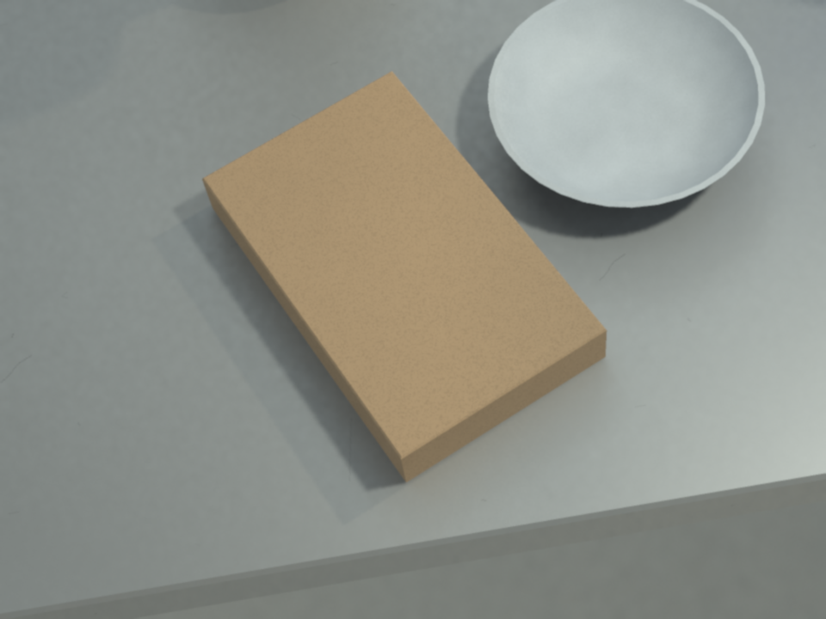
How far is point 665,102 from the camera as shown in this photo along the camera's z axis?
2.513 ft

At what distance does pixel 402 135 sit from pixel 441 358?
12.2 centimetres

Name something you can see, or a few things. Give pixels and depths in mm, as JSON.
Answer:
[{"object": "bowl", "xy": [626, 99], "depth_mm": 769}]

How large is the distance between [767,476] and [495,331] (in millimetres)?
133

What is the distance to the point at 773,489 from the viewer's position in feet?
2.21

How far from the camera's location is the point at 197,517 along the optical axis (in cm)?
68.4

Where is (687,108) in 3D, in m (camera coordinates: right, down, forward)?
(0.134, -0.098, 0.763)

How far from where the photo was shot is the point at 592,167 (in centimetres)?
75.1

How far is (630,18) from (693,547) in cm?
79.5

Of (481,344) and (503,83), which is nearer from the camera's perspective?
(481,344)

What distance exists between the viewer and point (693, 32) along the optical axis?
2.525 feet

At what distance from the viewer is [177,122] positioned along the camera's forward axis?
790 mm

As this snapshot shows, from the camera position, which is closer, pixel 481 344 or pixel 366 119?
pixel 481 344

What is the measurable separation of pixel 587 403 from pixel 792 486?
9.5cm

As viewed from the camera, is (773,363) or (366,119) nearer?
(773,363)

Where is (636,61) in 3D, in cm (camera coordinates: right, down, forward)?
(11.1, -12.4, 77.9)

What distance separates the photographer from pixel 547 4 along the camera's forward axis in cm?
80.7

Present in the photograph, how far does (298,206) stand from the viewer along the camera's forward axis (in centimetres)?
72.7
